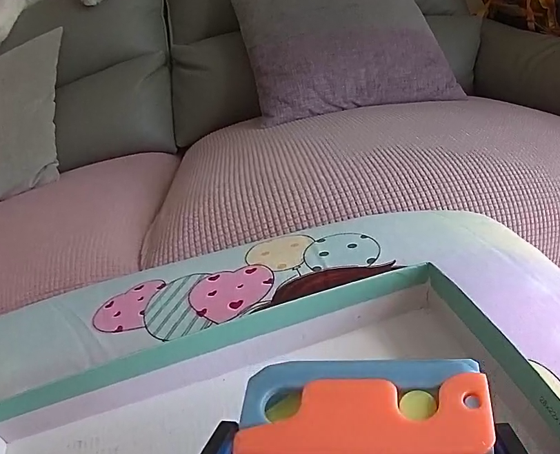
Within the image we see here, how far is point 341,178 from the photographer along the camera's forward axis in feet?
1.538

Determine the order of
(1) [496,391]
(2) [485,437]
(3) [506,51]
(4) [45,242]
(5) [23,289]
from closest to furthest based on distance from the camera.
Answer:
(2) [485,437]
(1) [496,391]
(5) [23,289]
(4) [45,242]
(3) [506,51]

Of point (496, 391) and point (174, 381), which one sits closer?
point (496, 391)

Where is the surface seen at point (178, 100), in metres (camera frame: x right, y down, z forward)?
(-0.234, -0.288, 0.912)

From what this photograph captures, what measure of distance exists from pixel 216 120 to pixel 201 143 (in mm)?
82

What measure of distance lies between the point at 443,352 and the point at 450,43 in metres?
0.958

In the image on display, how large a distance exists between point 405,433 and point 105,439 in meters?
0.176

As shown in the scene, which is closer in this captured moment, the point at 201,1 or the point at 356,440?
the point at 356,440

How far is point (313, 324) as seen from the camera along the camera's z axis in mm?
222

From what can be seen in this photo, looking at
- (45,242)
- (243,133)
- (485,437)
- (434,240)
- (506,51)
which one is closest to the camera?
(485,437)

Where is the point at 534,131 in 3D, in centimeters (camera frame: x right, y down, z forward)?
(37.6, -16.6, 55.8)

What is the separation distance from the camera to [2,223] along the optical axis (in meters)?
0.606

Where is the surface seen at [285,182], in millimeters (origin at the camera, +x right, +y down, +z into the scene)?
(5, -50, 477)

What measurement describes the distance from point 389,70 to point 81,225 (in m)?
0.594

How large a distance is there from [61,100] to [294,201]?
72.3 centimetres

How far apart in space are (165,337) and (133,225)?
307 millimetres

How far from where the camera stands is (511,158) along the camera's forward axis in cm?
48.0

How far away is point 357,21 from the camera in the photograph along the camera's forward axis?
777 millimetres

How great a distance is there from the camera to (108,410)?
212mm

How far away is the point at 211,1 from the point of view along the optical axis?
0.901 meters

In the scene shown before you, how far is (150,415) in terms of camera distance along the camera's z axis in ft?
0.672

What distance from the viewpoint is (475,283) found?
0.830 feet
